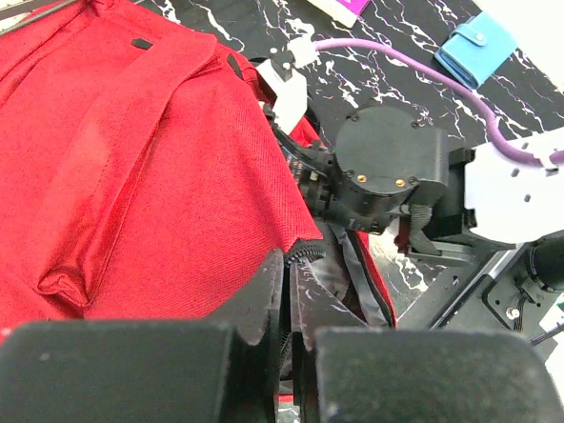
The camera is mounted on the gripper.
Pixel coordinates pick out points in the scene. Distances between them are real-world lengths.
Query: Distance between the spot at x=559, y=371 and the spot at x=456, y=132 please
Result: About 317 mm apart.
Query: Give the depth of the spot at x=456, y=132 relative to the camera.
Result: It's 489 mm away.
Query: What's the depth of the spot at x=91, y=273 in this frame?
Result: I'd say 234 mm.
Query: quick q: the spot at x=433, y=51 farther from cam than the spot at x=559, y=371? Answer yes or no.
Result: yes
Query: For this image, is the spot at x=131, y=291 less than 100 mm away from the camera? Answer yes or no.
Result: no
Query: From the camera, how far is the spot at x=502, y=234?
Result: About 234 mm from the camera.
